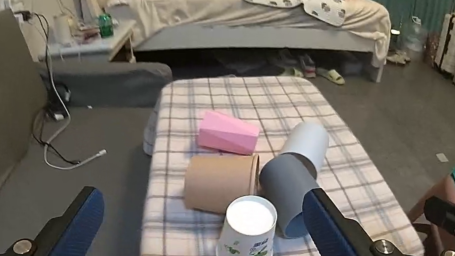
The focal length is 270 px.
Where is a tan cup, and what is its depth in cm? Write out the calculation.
Location: (216, 179)
Endpoints: (221, 155), (221, 213)
Apparent size = 213 − 155 = 58 px
Actual size ≈ 7.4 cm
Depth = focal length × actual size ÷ apparent size = 270 × 7.4 ÷ 58 = 34.4 cm
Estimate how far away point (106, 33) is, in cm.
120.2
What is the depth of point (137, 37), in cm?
162.4
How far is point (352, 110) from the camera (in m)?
1.498
